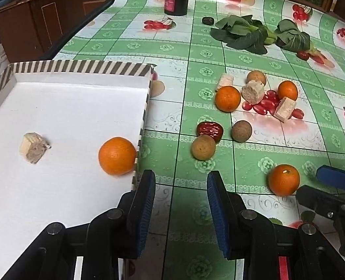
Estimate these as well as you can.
Prompt: Which of the red date at (209, 129) and the dark jar at (176, 2) is the camera farther from?
Response: dark jar

Prompt: Of the point at (16, 108) and the point at (17, 40), which has the smaller depth?
Response: point at (16, 108)

Prompt: Work out how far the red date at (209, 129) is from the dark jar at (176, 2). Measure in meters. Number only.
Response: 0.355

Prompt: Taking depth into account, what's the distance between the point at (127, 34) and the point at (16, 108) in meters? Number only.
Response: 0.244

Prompt: Which one is more distant from the lens: the point at (312, 155) or the point at (303, 64)?
Response: point at (303, 64)

Prompt: From where the camera stands, is the point at (275, 171) or the point at (127, 34) closer?
Response: point at (275, 171)

Prompt: Report the depth value at the point at (109, 180). Measure in meters. Number only.
Response: 0.175

Prompt: Please give distance of the point at (303, 64) from the point at (17, 40). Measure in meters. Number only.
Response: 1.644

